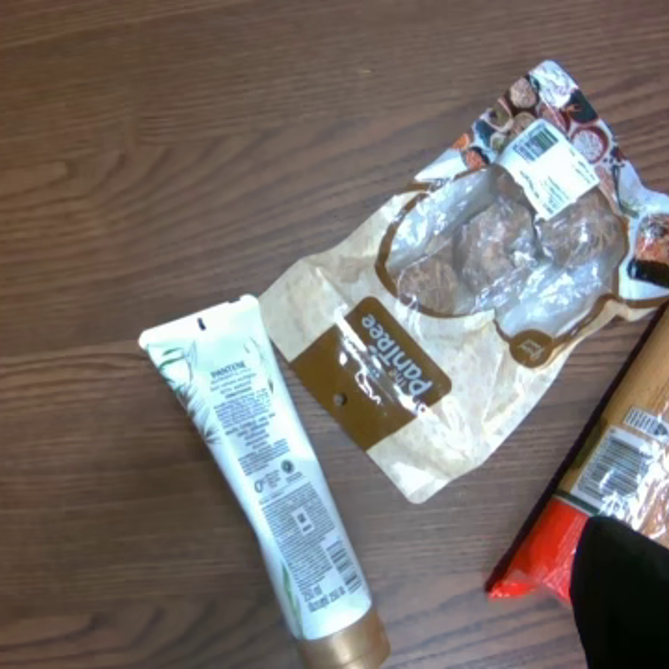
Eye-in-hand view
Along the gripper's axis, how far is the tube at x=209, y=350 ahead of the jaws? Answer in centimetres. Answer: Approximately 24 centimetres
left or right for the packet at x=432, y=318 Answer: Right
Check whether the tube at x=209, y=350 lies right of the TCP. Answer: No
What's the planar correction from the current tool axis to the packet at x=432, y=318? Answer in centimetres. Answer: 10 centimetres right / 7 centimetres down
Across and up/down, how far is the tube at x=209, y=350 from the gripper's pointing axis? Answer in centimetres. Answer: 2 centimetres left / 9 centimetres down
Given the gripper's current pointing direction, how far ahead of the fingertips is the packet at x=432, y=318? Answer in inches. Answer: Approximately 9 inches
